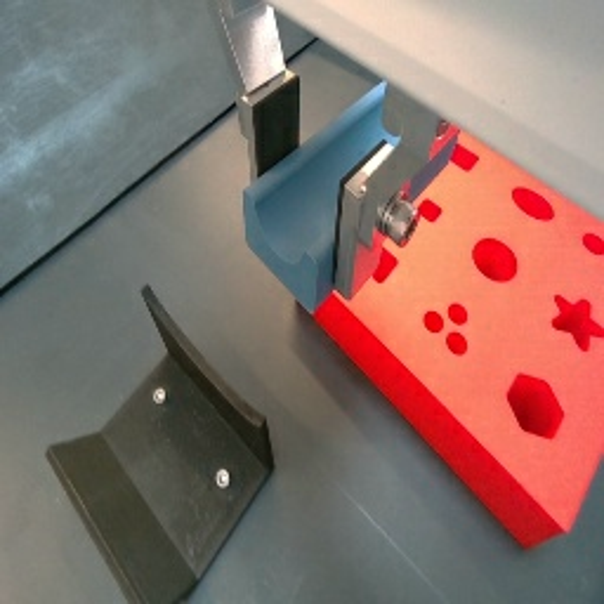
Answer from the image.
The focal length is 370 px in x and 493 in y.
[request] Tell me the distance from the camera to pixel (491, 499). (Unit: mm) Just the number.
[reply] 254
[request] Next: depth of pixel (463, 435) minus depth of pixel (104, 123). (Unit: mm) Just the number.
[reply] -159
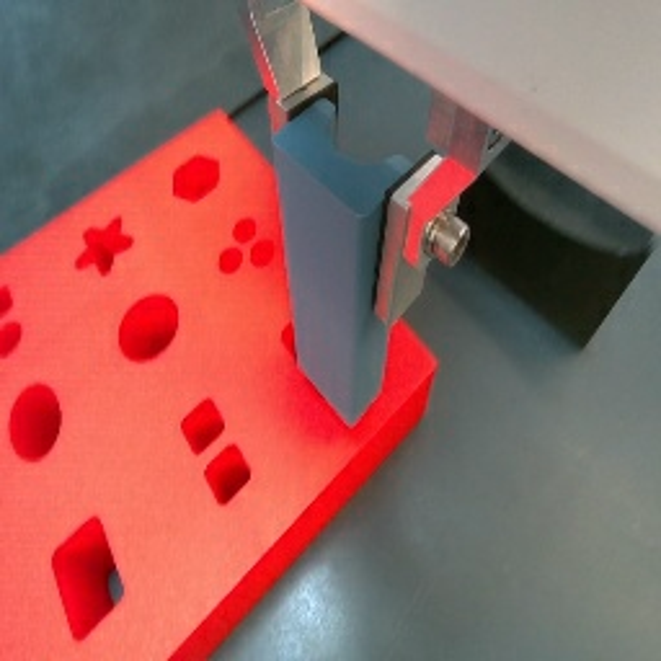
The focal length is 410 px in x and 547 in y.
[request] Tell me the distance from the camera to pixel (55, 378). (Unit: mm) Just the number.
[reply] 226
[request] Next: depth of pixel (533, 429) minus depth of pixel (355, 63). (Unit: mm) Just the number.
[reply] -170
